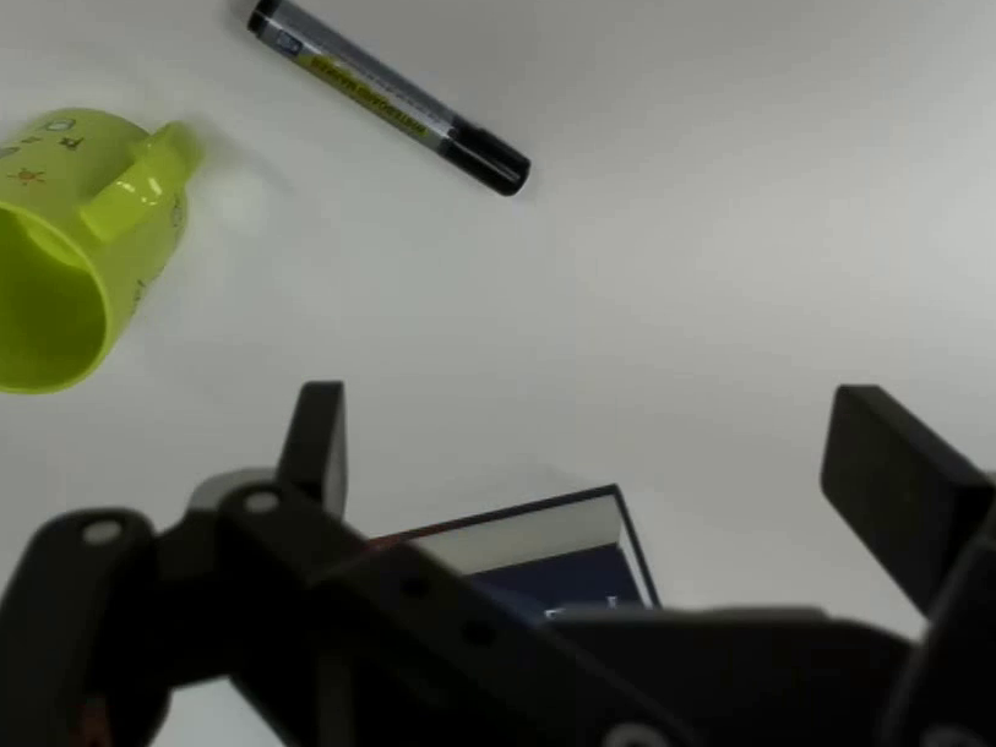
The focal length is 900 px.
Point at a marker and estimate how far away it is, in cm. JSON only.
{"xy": [388, 94], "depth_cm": 35.7}
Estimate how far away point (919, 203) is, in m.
0.383
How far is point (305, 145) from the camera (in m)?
0.390
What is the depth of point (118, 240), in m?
0.335
